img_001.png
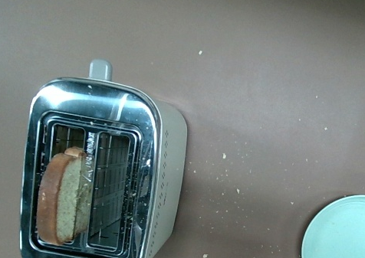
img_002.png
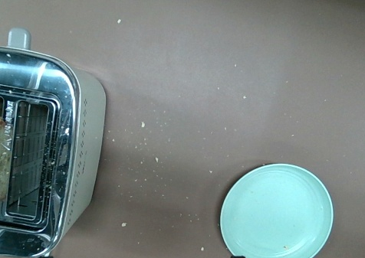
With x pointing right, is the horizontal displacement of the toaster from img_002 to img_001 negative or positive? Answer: positive
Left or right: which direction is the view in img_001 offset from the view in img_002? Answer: left
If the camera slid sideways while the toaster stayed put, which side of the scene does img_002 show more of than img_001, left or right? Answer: right
